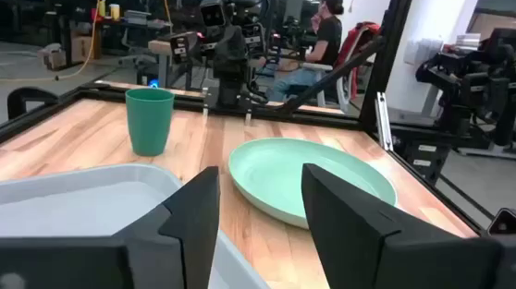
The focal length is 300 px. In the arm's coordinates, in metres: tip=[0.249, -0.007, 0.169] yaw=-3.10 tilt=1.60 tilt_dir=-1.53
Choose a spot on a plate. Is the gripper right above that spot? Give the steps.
Plate: pixel (267, 161)
Going straight down, the gripper lands: below the image
Error right in the image ≈ 0.075 m
Error up in the image ≈ 0.380 m
Image right, in the arm's axes = (cos(yaw), sin(yaw)) = (cos(-3.10), sin(-3.10)) = (-0.999, -0.042)
Image up, in the arm's axes = (-sin(yaw), cos(yaw)) = (0.042, -0.999)
Move = error right × image right + error up × image up = 0.075 × (-0.999, -0.042) + 0.380 × (0.042, -0.999) = (-0.059, -0.383) m
Goal = tip + move = (0.249, -0.007) + (-0.059, -0.383) = (0.190, -0.390) m
Length of the move = √((-0.059)² + (-0.383)²) = 0.388 m
Lined up (within 0.02 m)? 0.388 ≥ 0.02, so no
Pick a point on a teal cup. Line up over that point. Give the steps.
Teal cup: pixel (143, 133)
Going straight down, the gripper lands: below the image
Error right in the image ≈ -0.136 m
Error up in the image ≈ 0.356 m
Image right, in the arm's axes = (cos(yaw), sin(yaw)) = (cos(-3.10), sin(-3.10)) = (-0.999, -0.042)
Image up, in the arm's axes = (-sin(yaw), cos(yaw)) = (0.042, -0.999)
Move = error right × image right + error up × image up = -0.136 × (-0.999, -0.042) + 0.356 × (0.042, -0.999) = (0.151, -0.350) m
Goal = tip + move = (0.249, -0.007) + (0.151, -0.350) = (0.400, -0.357) m
Length of the move = √(0.151² + (-0.350)²) = 0.381 m
Lined up before the move (within 0.02 m)? 0.381 ≥ 0.02, so no
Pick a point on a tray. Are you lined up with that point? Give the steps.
Tray: pixel (84, 202)
Going straight down, the gripper lands: below the image
Error right in the image ≈ -0.171 m
Error up in the image ≈ 0.222 m
Image right, in the arm's axes = (cos(yaw), sin(yaw)) = (cos(-3.10), sin(-3.10)) = (-0.999, -0.042)
Image up, in the arm's axes = (-sin(yaw), cos(yaw)) = (0.042, -0.999)
Move = error right × image right + error up × image up = -0.171 × (-0.999, -0.042) + 0.222 × (0.042, -0.999) = (0.180, -0.215) m
Goal = tip + move = (0.249, -0.007) + (0.180, -0.215) = (0.429, -0.222) m
Length of the move = √(0.180² + (-0.215)²) = 0.280 m
Lined up (within 0.02 m)? 0.280 ≥ 0.02, so no
